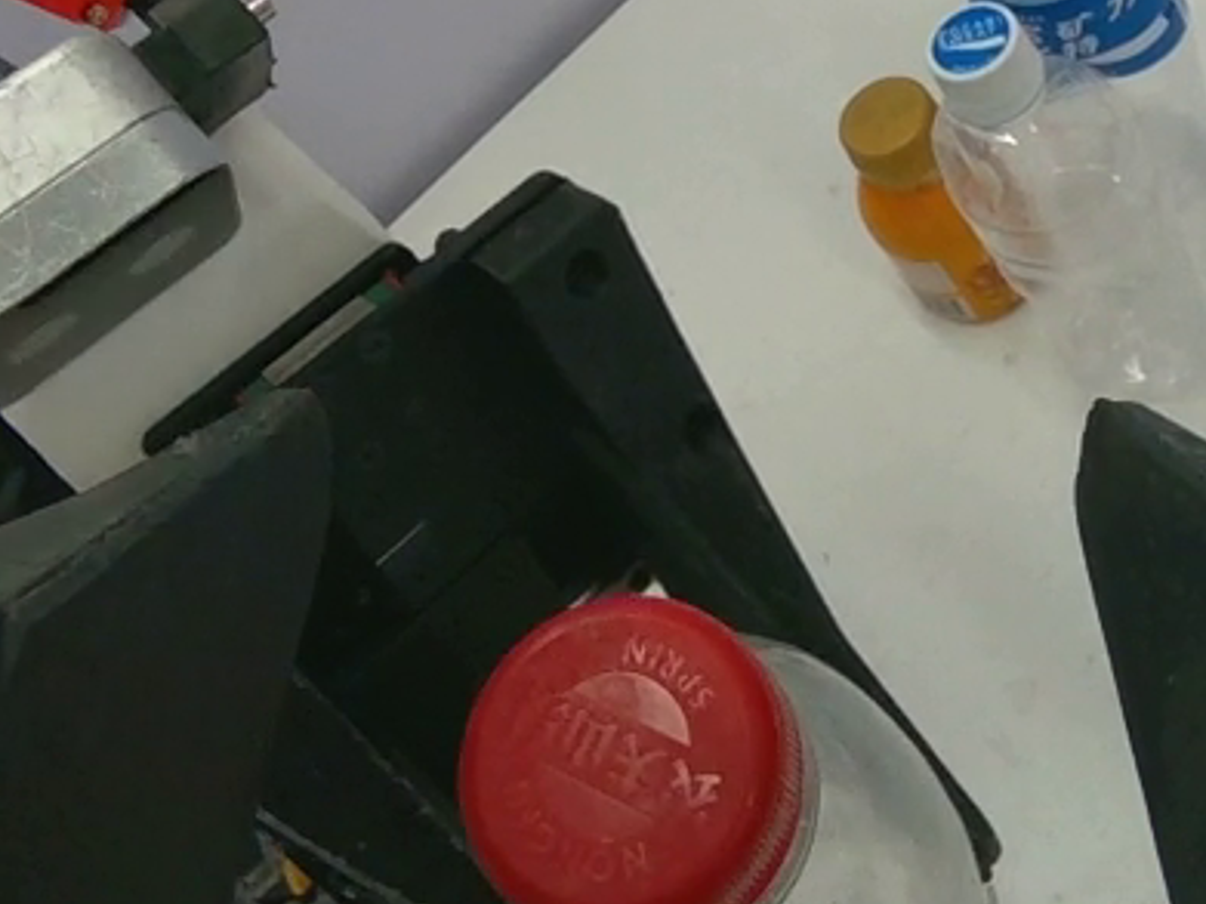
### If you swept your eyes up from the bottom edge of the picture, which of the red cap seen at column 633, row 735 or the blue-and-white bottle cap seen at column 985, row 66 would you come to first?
The red cap.

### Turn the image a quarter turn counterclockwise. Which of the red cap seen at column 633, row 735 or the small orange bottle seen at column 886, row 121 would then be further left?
The small orange bottle.

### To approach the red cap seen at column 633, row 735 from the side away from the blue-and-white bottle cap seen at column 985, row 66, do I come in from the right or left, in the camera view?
Left.

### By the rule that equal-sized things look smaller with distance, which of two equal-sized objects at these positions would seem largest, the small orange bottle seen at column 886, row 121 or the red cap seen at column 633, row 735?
The red cap.

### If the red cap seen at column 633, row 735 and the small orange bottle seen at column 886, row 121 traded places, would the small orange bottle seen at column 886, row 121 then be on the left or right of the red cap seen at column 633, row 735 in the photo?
Left.

